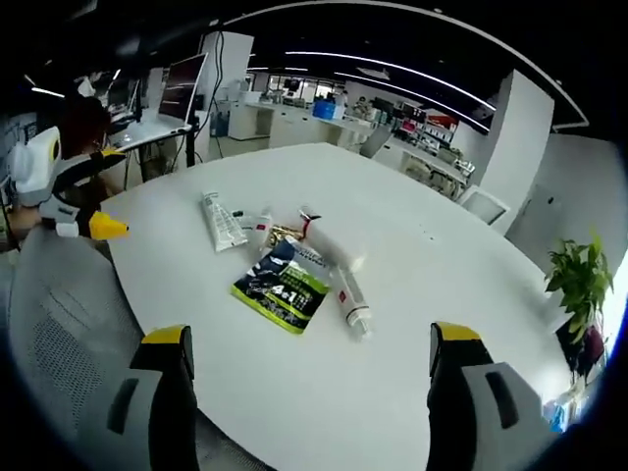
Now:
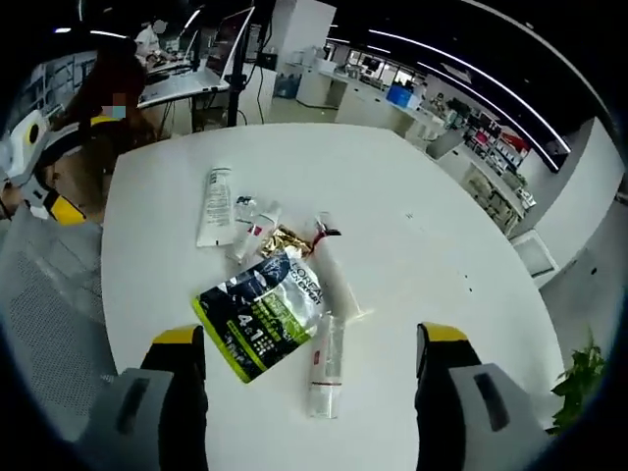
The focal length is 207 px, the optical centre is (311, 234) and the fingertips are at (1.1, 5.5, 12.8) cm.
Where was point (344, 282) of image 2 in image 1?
[337, 244]
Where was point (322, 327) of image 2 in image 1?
[335, 278]
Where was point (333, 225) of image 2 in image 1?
[313, 212]
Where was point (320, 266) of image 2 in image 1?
[314, 242]
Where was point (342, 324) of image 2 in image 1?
[349, 270]
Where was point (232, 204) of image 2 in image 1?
[232, 216]
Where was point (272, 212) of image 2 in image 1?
[267, 214]
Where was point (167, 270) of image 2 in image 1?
[197, 274]
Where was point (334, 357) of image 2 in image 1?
[355, 289]
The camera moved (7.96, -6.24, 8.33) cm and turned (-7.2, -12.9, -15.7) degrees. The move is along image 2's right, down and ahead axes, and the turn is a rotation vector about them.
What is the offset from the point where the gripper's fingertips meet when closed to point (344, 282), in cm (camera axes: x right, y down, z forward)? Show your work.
In image 1: (337, 244)
Lens distortion: small
With the camera's turn undone = (337, 244) rotated by (7.2, 12.9, 15.7) degrees = (386, 232)
Parallax in y = 232 − 282 = -50 px
Pixels from centre = 232 − 234 = -2 px
Depth = (focal length × move down − pixels from centre × move ahead) / parallax = (207 × (-6.24) − (-2) × 8.33) / (-50) = (-1291.68 − (-16.66)) / (-50) = -1275.02 / (-50) = 25.5 cm
Right of the camera = (x − centre x) × depth / focal length = (344 − 311) × 25.5 / 207 = 4.1 cm
Down from the camera = (y − centre y) × depth / focal length = (282 − 234) × 25.5 / 207 = 5.9 cm
From the fingertips = (right, down, depth) − fingertips = (4.1, 5.9, 25.5) − (1.1, 5.5, 12.8) = (3.0, 0.4, 12.7) cm
Between the fingers? no
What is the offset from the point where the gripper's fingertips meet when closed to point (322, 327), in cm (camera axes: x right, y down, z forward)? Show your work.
In image 1: (335, 278)
Lens distortion: too large to triangulate
Estimated depth ≈ 21.3 cm
Right of the camera ≈ 1.2 cm
Down from the camera ≈ 10.2 cm
From the fingertips = (right, down, depth) − fingertips = (1.2, 10.2, 21.3) − (1.1, 5.5, 12.8) = (0.1, 4.7, 8.5) cm
Between the fingers? no
